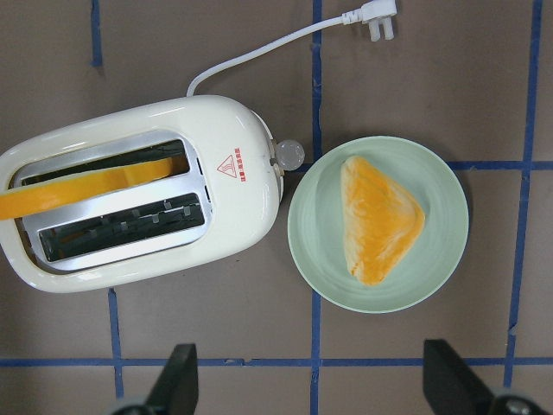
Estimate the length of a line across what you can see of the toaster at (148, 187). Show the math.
Real span: about 12.7 cm
Edge pixels: (129, 109), (170, 272)
Span in the image = sqrt((170 - 129)^2 + (272 - 109)^2) = 168 px
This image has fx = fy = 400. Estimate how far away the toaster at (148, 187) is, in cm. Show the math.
Depth = focal length * real span / span in the image = 400 * 12.7 / 168 = 30.2 cm
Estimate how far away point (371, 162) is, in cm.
43.9
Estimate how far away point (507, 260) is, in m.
0.46
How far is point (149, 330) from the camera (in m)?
0.49
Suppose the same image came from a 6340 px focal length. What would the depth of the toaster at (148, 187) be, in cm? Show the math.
Depth = focal length * real span / span in the image = 6340 * 12.7 / 168 = 479.3 cm
